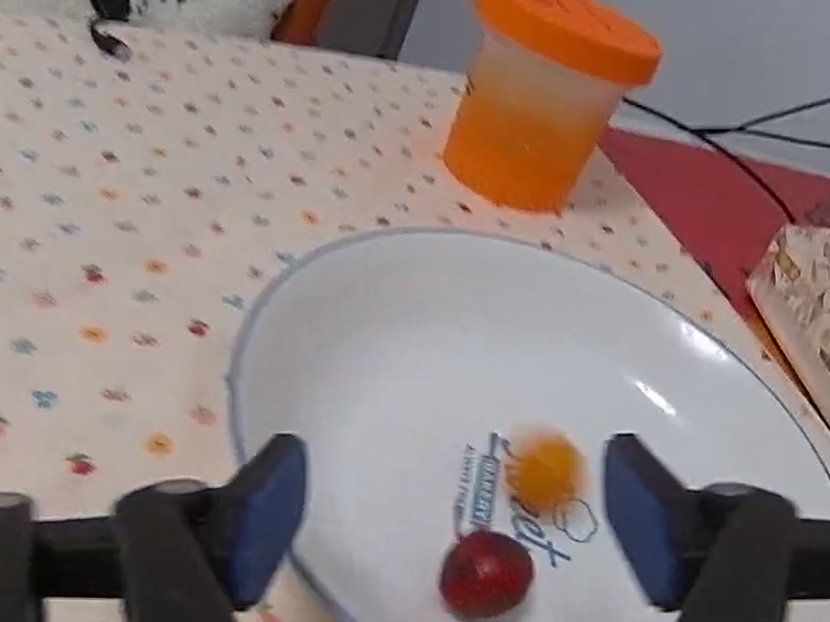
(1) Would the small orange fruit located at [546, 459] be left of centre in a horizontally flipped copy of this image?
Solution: yes
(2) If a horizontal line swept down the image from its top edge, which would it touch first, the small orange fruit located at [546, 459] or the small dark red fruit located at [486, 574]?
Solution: the small orange fruit
